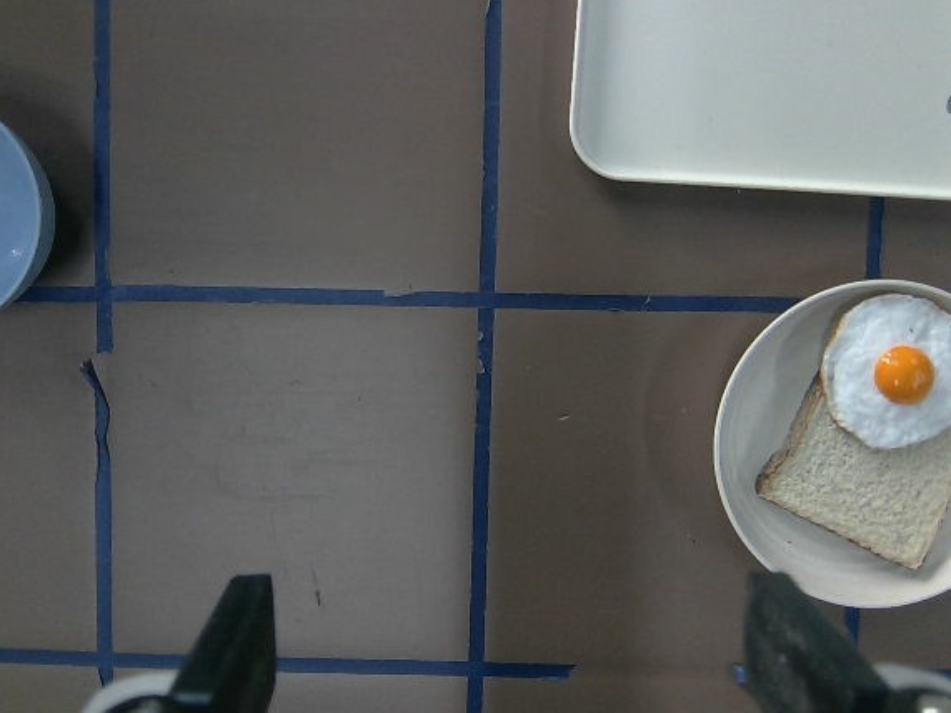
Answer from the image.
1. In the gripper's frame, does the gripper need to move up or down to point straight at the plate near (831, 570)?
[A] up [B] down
B
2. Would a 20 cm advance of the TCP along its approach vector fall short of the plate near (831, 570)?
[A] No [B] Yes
B
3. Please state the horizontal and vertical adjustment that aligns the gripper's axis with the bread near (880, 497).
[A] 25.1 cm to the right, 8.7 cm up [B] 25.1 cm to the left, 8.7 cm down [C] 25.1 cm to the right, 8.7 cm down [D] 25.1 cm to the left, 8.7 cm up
C
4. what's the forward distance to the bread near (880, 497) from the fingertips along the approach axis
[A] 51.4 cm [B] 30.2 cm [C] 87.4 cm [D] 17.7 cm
B
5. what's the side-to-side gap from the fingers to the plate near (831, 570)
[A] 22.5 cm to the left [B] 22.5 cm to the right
B
